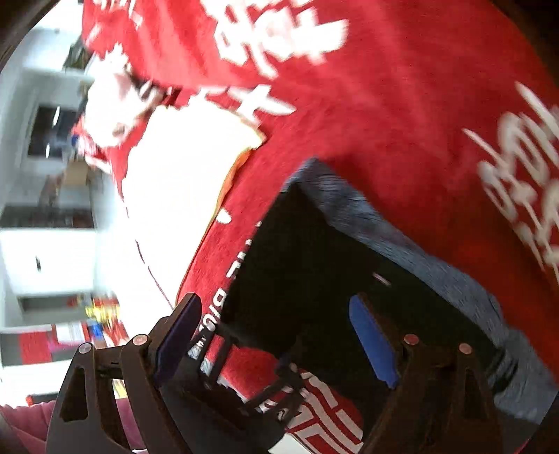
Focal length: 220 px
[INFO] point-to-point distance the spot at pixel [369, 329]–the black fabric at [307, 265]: 0.130 metres.
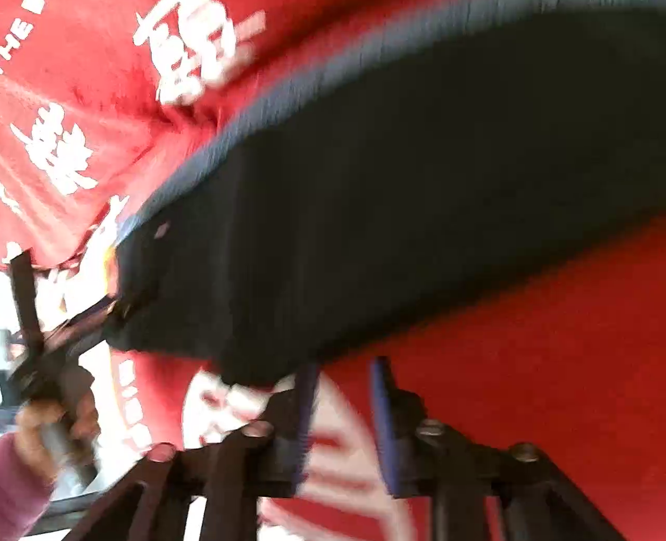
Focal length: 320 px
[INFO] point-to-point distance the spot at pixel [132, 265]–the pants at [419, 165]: 0.349 metres.
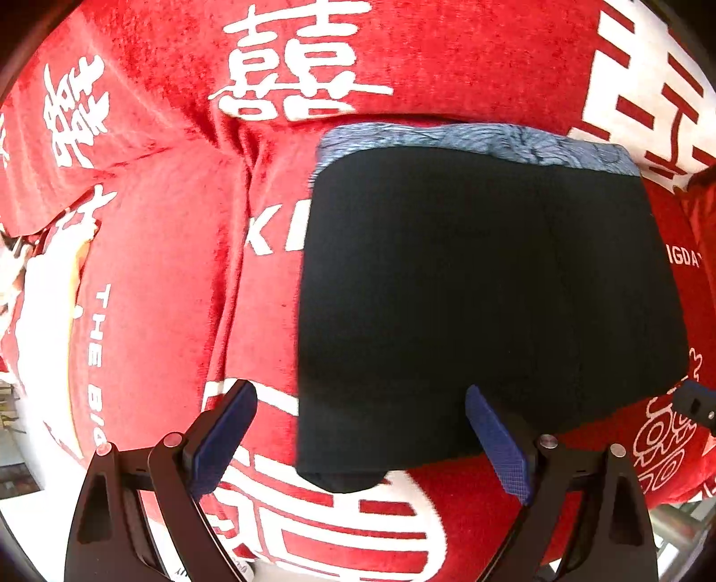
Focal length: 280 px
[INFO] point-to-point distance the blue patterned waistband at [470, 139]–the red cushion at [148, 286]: 0.304 metres.
